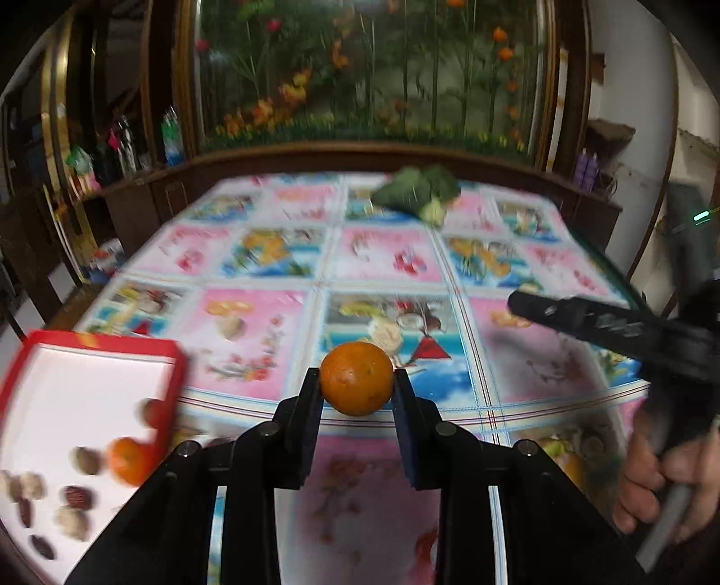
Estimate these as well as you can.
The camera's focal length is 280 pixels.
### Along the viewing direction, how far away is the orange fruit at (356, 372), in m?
0.108 m

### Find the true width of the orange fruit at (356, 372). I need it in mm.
30 mm

